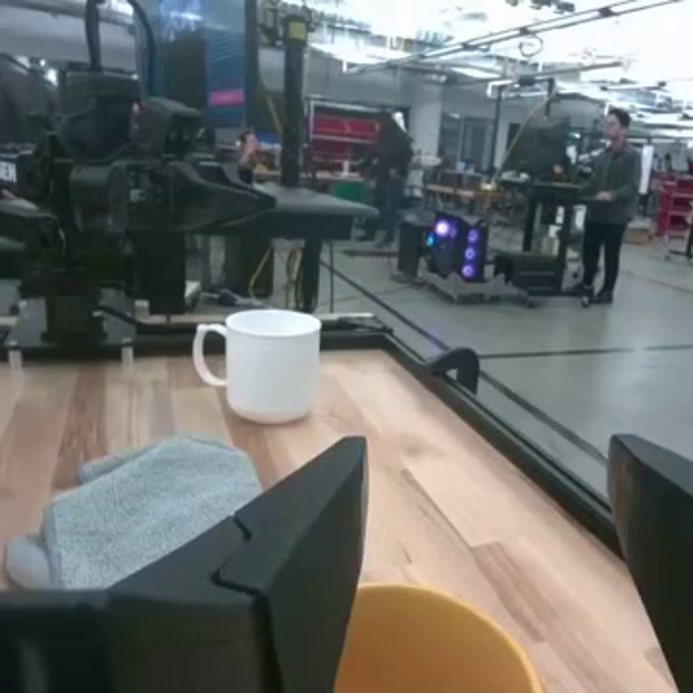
Q: When the grey cloth located at column 160, row 491 is moved to the yellow cup, does it go right or left in the photo?
A: right
Q: In camera depth, does carrying the grey cloth located at column 160, row 491 to the yellow cup take it farther from the lens or closer to the lens?
A: closer
Q: Which way, up or down in the image, would the yellow cup have to slide to end up at the grey cloth located at column 160, row 491?
A: up
